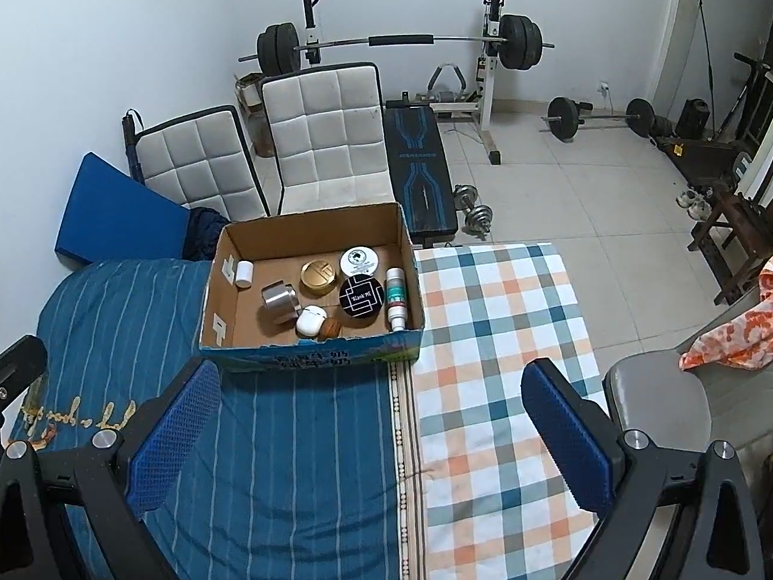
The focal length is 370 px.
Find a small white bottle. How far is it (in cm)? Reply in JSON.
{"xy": [243, 272], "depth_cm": 68.4}
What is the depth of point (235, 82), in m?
1.894
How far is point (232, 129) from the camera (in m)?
1.032
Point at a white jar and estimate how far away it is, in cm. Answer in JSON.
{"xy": [359, 260], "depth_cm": 65.6}
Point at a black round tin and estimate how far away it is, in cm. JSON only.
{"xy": [361, 296], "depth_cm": 60.5}
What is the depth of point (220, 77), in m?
1.686
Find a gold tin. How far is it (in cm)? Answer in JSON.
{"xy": [319, 276], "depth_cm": 66.6}
